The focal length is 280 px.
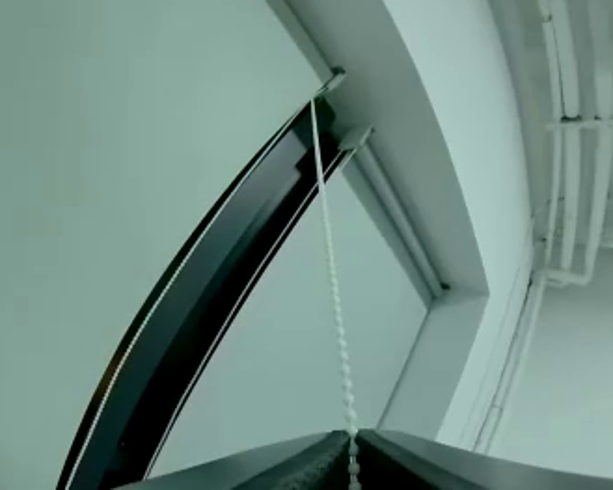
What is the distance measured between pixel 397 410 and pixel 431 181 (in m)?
0.747

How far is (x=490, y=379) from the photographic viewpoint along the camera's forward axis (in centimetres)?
127.4

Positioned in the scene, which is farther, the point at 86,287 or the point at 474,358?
the point at 474,358

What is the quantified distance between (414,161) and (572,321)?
208.6cm

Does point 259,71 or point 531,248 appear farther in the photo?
point 531,248

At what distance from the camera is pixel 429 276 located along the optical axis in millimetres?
946

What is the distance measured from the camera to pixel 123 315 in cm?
35.0

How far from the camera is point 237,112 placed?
444 mm

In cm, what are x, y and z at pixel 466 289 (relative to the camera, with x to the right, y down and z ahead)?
(61.2, 15.9, 96.3)

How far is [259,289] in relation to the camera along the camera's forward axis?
21.17 inches

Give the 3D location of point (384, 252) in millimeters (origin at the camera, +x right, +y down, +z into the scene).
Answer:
(224, 18, 792)

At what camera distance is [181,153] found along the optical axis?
0.395 m

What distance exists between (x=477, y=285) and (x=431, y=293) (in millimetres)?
180

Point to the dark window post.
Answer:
(213, 267)

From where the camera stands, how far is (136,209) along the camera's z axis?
36.2cm

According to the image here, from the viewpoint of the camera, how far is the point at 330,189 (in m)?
0.648

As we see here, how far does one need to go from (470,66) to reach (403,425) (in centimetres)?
115.2

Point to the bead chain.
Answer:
(347, 379)

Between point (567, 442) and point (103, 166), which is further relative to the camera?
point (567, 442)
